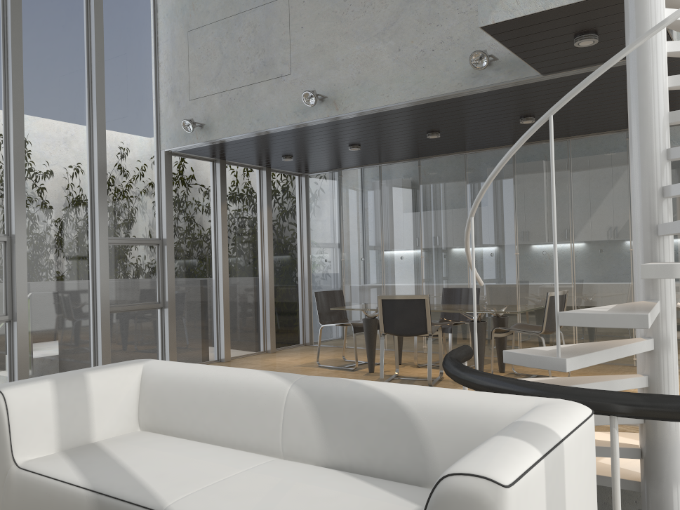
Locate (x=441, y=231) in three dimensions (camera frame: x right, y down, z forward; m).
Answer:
(1.37, -0.32, 8.45)

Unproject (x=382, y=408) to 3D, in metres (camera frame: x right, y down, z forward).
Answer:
(0.17, 0.63, 2.53)

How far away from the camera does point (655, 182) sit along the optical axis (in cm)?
328

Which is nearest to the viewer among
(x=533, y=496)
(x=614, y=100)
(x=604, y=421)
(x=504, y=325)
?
(x=533, y=496)

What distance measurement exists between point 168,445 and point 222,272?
538cm

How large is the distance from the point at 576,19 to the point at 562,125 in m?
3.14

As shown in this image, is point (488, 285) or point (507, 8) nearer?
point (507, 8)

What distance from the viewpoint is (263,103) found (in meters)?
6.62

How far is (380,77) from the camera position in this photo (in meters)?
5.79

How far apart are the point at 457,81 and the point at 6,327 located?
190 inches

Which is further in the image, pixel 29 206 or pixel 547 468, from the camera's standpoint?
pixel 29 206

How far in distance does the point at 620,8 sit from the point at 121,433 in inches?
146

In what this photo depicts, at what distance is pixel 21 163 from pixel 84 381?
375 centimetres

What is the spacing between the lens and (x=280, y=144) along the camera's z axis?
7413 millimetres

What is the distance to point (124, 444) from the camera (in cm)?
303

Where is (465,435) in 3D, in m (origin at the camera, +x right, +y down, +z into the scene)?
(0.46, 0.67, 2.30)

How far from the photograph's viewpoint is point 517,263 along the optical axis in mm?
7813

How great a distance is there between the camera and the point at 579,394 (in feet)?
8.25

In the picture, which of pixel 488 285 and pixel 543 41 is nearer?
pixel 543 41

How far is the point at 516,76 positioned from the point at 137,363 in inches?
143

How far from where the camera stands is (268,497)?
2268 mm

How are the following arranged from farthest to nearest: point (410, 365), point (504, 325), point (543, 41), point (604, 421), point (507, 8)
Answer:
point (410, 365) → point (504, 325) → point (543, 41) → point (507, 8) → point (604, 421)

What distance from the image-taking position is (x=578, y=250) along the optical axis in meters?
7.44
